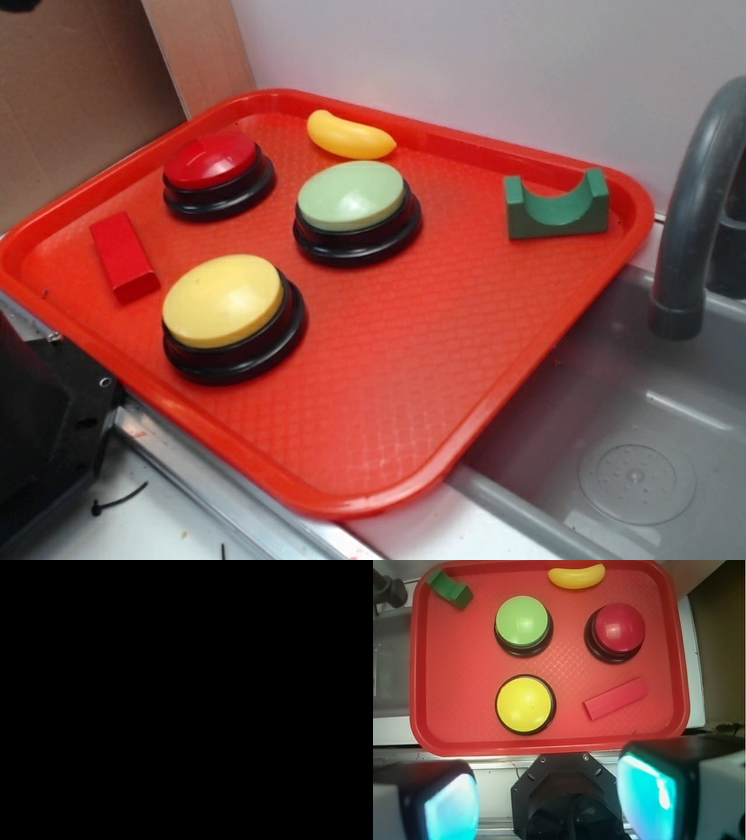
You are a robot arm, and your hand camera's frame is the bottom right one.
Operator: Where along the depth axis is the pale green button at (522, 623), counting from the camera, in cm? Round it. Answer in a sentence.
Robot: From the viewpoint of this photo, the pale green button at (522, 623) is 25 centimeters away.
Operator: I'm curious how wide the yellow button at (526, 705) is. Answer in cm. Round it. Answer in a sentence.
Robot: The yellow button at (526, 705) measures 7 centimeters across.
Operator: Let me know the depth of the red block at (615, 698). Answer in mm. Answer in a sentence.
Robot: The camera is separated from the red block at (615, 698) by 275 millimeters.
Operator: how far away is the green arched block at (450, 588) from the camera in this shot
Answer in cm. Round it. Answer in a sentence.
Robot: The camera is separated from the green arched block at (450, 588) by 27 centimeters.
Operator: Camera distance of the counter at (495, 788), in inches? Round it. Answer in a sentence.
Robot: Seen from the camera, the counter at (495, 788) lies at a depth of 11 inches.
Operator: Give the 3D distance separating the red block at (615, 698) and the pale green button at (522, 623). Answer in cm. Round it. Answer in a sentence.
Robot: Going straight from the red block at (615, 698) to the pale green button at (522, 623) covers 17 centimeters.
